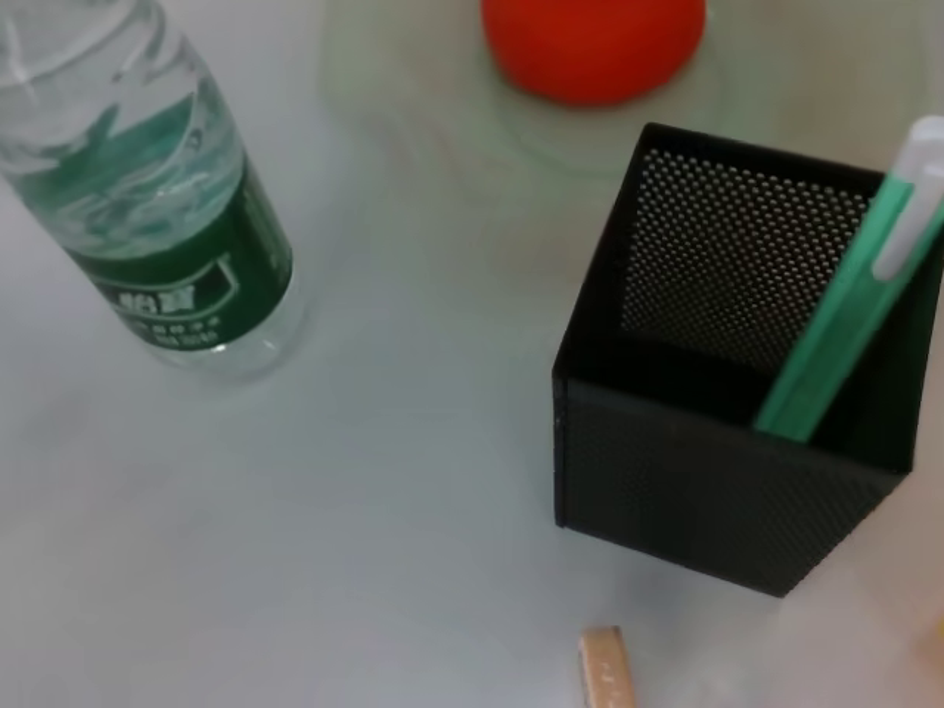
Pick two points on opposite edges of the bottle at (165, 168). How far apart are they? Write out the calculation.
Physical size ≈ 5.5 cm
Edge pixels: (44, 226), (237, 134)
Size in the image = √((237 - 44)² + (226 - 134)²) = 214 px
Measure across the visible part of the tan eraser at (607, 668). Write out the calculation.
Physical size ≈ 1.3 cm
Edge pixels: (583, 671), (628, 666)
Size in the image = √((628 - 583)² + (671 - 666)²) = 45 px
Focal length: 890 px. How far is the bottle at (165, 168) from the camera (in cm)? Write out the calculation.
Distance = focal length · physical size / size in the image = 890 · 5.5 / 214 = 22.9 cm
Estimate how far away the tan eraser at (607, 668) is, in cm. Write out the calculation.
Distance = focal length · physical size / size in the image = 890 · 1.3 / 45 = 25.7 cm
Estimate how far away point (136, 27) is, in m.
0.209
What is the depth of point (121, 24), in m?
0.207
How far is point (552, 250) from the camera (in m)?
0.331
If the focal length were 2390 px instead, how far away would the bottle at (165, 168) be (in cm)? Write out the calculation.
Distance = focal length · physical size / size in the image = 2390 · 5.5 / 214 = 61.4 cm
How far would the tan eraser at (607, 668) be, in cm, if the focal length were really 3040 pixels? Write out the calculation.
Distance = focal length · physical size / size in the image = 3040 · 1.3 / 45 = 87.8 cm
